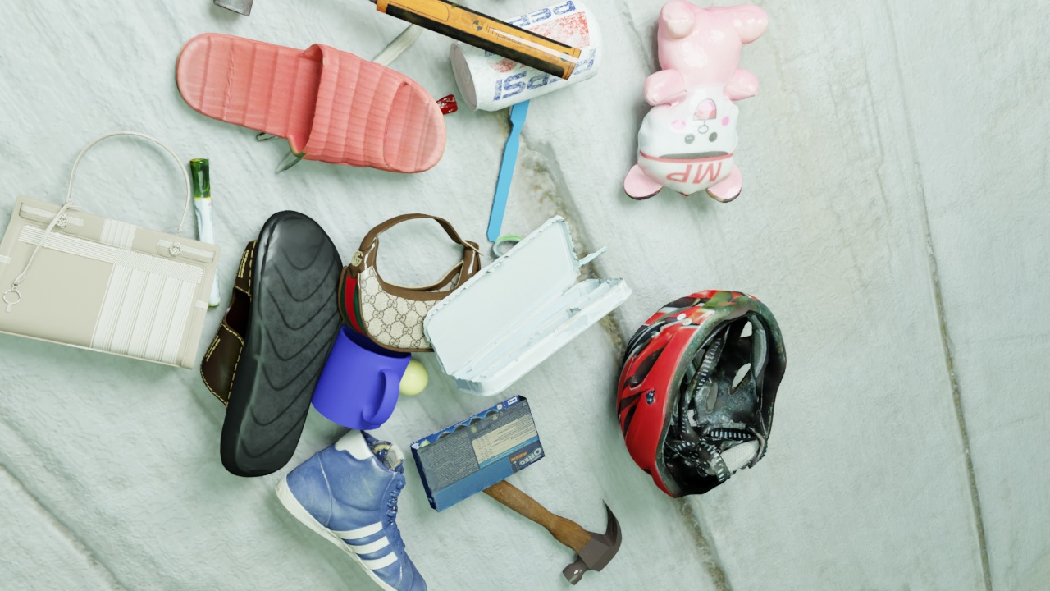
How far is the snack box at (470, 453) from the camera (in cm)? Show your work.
Edge pixels: (421, 479), (535, 427)
True size parallel to the image plane ≈ 14.8 cm
Size in pixels = √((535 − 421)² + (479 − 427)²) = 125 px
Focal length ≈ 750 px
Depth = focal length × true size / size in pixels = 750 × 14.8 / 125 = 88.8 cm
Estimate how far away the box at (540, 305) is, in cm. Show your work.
Edge pixels: (441, 368), (605, 247)
True size parallel to the image plane ≈ 21.4 cm
Size in pixels = √((605 − 441)² + (368 − 247)²) = 204 px
Depth = focal length × true size / size in pixels = 750 × 21.4 / 204 = 78.7 cm
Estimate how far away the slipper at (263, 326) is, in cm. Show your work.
Edge pixels: (315, 220), (226, 469)
True size parallel to the image plane ≈ 26.4 cm
Size in pixels = √((315 − 226)² + (469 − 220)²) = 264 px
Depth = focal length × true size / size in pixels = 750 × 26.4 / 264 = 75.0 cm
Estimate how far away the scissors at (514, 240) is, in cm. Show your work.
Edge pixels: (493, 245), (597, 257)
True size parallel to the image plane ≈ 12.2 cm
Size in pixels = √((597 − 493)² + (257 − 245)²) = 105 px
Depth = focal length × true size / size in pixels = 750 × 12.2 / 105 = 87.1 cm
